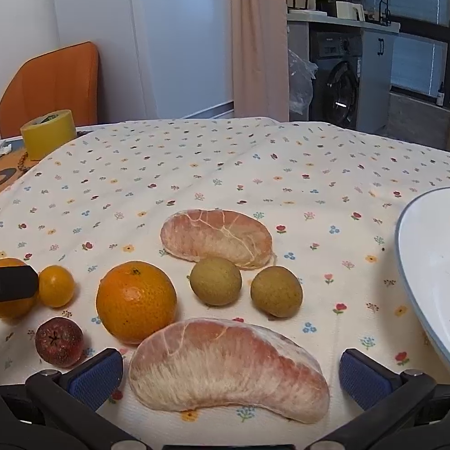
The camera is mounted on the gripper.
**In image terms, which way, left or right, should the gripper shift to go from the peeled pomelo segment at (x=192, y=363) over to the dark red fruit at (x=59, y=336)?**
left

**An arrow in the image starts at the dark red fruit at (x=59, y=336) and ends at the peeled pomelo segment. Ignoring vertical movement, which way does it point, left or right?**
right

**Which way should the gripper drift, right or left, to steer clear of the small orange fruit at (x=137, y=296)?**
right

